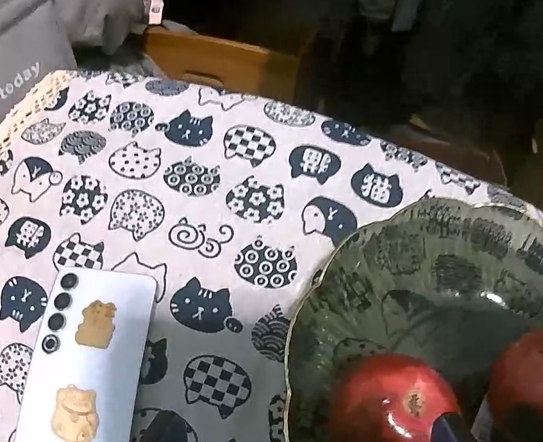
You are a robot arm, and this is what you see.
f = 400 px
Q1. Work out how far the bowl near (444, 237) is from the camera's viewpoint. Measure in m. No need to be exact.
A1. 0.28 meters

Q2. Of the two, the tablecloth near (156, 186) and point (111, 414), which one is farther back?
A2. the tablecloth near (156, 186)

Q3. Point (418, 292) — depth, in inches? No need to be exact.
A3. 10 inches

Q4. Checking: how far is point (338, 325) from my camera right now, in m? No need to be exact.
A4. 0.24 meters

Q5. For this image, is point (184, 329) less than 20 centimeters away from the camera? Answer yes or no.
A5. no

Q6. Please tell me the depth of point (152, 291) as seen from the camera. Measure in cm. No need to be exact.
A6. 24 centimeters

